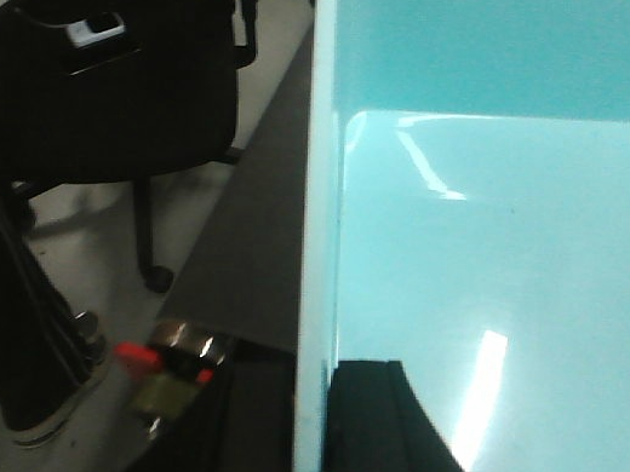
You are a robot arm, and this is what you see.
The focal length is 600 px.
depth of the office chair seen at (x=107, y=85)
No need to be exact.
1051 mm.

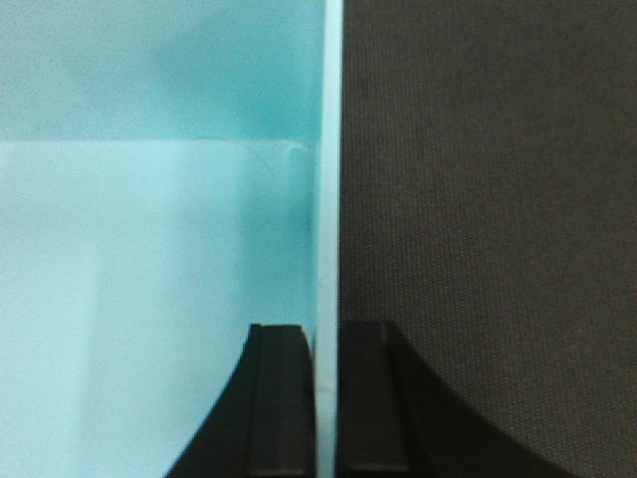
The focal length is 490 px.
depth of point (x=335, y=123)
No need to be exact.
111 mm.

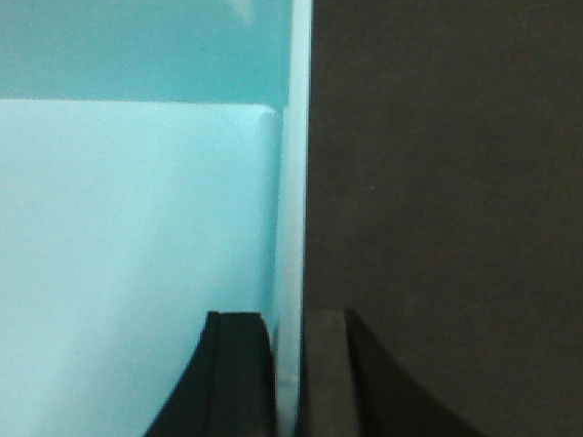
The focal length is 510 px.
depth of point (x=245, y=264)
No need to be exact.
216 mm.

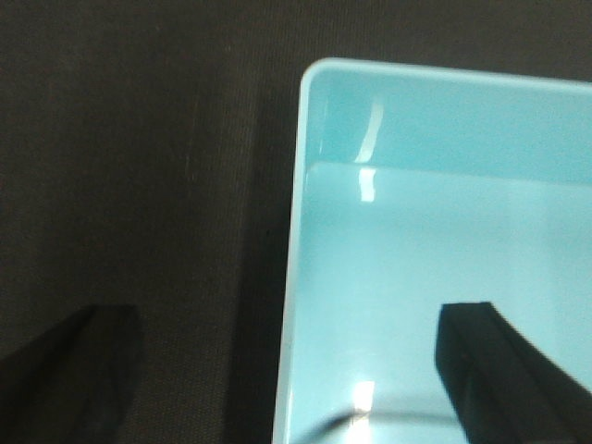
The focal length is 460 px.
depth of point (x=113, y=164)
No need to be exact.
288 mm.

